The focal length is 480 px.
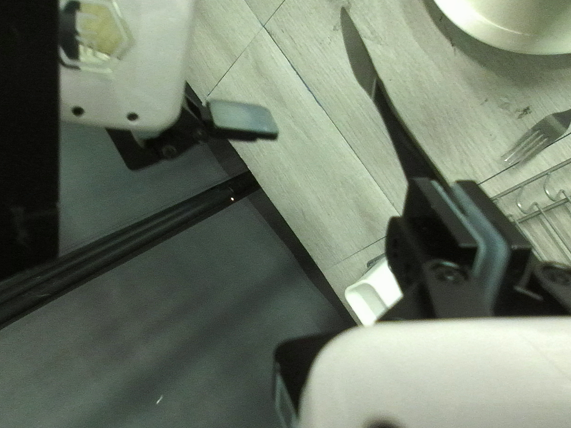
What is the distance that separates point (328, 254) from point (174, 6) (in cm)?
50.5

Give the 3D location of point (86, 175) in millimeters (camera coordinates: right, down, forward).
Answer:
(-263, -51, 620)

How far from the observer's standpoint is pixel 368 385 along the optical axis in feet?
0.239

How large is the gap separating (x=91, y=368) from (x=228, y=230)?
0.943ft

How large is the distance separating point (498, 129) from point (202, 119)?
1.154 ft

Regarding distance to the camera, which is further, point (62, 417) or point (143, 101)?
point (62, 417)

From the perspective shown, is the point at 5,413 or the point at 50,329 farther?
the point at 50,329

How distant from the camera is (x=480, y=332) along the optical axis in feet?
0.267

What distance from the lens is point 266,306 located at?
0.687 meters

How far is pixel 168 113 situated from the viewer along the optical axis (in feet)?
0.818

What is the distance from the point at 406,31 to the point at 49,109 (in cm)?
44.5

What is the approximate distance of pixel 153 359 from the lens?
1.813ft

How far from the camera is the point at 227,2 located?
0.627 meters

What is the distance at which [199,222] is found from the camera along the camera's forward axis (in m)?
0.702

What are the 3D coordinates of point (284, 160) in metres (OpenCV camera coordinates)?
(-0.002, -0.073, 0.669)

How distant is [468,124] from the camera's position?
0.522 m

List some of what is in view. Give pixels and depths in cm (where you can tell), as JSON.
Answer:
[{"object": "knife", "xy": [395, 122]}, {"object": "white container", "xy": [374, 292], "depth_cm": 58.9}]

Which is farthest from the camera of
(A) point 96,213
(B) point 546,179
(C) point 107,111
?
(A) point 96,213
